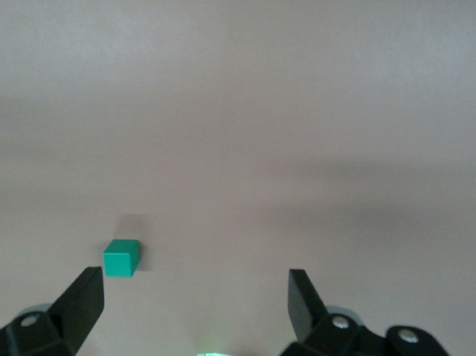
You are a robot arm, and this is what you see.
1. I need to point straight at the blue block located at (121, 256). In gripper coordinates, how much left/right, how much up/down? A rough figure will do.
16 cm left, 15 cm down
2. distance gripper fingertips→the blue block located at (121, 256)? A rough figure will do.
roughly 43 cm
